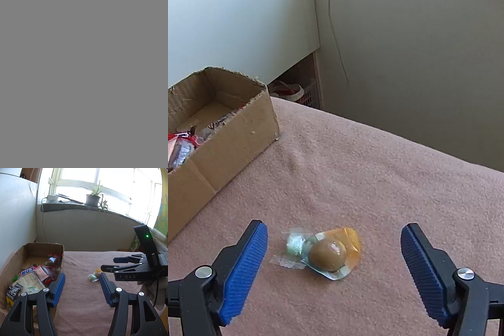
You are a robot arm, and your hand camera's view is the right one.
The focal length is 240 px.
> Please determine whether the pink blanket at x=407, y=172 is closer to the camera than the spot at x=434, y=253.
Nope
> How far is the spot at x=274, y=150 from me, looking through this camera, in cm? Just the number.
25.0
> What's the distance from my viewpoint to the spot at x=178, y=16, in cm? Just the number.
29.1
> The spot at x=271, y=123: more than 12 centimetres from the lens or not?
Yep
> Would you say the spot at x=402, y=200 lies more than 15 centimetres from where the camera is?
Yep
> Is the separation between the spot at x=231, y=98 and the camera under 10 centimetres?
Nope
